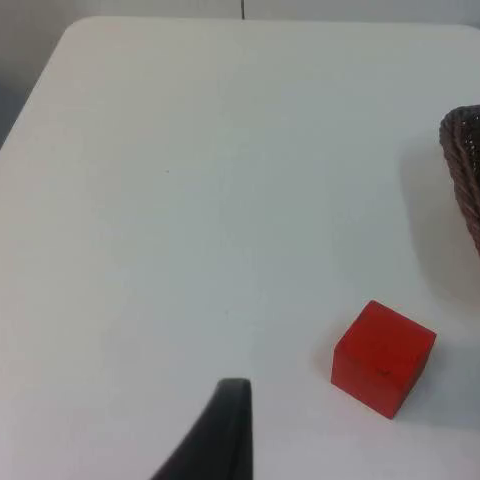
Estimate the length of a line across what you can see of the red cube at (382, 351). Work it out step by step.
True span ≈ 6.4 cm
Edge pixels: (355, 397), (404, 317)
Apparent span = √((404 − 355)² + (397 − 317)²) = 94 px
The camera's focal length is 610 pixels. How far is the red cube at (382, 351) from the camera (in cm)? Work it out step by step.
Depth = focal length × true span ÷ apparent span = 610 × 6.4 ÷ 94 = 41.5 cm
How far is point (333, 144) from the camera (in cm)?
59.8
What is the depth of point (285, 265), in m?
0.50
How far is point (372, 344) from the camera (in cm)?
39.6
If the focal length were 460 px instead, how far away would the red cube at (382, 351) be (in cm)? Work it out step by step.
Depth = focal length × true span ÷ apparent span = 460 × 6.4 ÷ 94 = 31.3 cm
